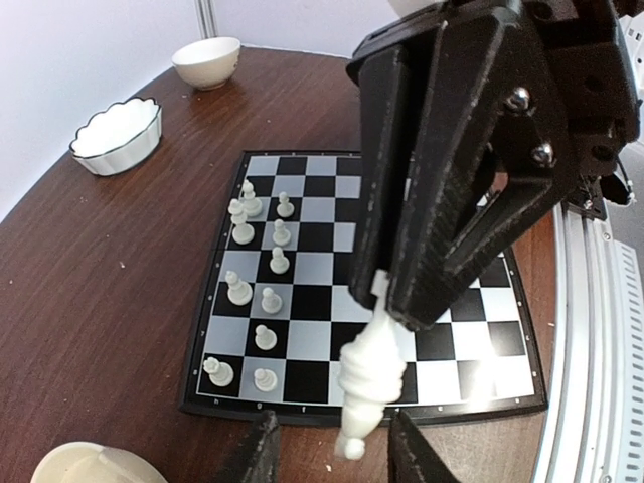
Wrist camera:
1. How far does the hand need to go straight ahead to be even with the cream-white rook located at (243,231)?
I'd say 0.21 meters.
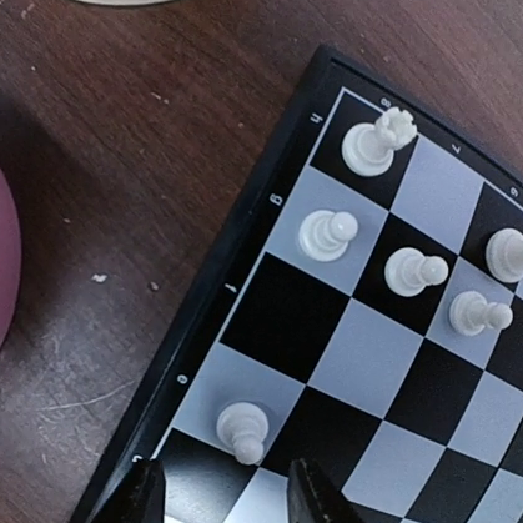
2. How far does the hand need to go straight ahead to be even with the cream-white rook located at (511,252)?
I'd say 0.05 meters.
